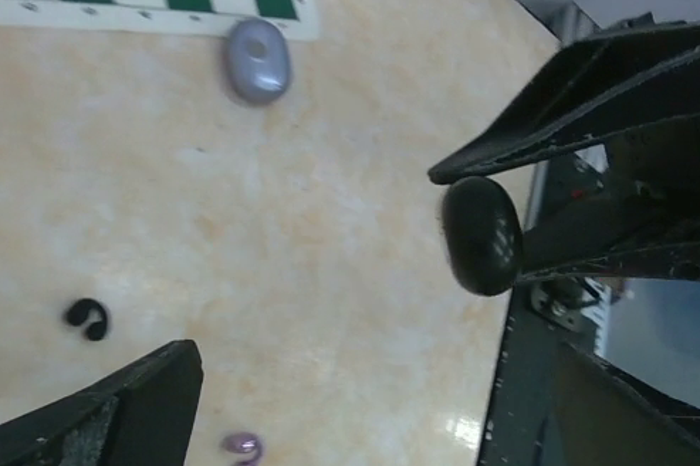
### If you counted objects on each side of the photo's vertical midline, which side's count, left or right, would include the lilac earbud located at (242, 443)?
left

### Would a gripper nudging the lilac earbud located at (242, 443) straight to the image's closest side edge push it left or right?
left

### Counting pixel rows from the top of the image, which of the lilac earbud located at (242, 443) or the black earbud located at (87, 310) has the higher row index?
the lilac earbud

### If someone said the camera shows the black earbud located at (87, 310) on the gripper's right, would you disagree or agree?
disagree

